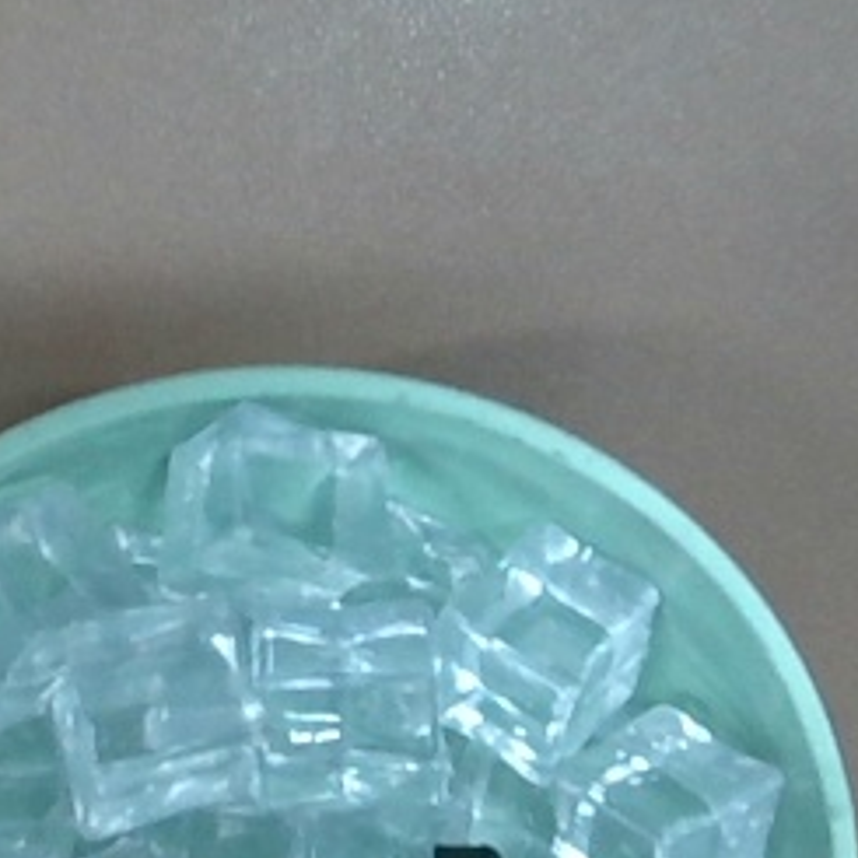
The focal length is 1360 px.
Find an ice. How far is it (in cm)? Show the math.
Location: (544, 639)
Endpoints: (483, 744), (596, 554)
Apparent span = √((596 - 483)² + (744 - 554)²) = 221 px
True span ≈ 2.8 cm
Depth = focal length × true span / apparent span = 1360 × 2.8 / 221 = 17.2 cm
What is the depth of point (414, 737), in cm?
17.2
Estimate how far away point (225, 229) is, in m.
0.195
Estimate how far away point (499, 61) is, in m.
0.192
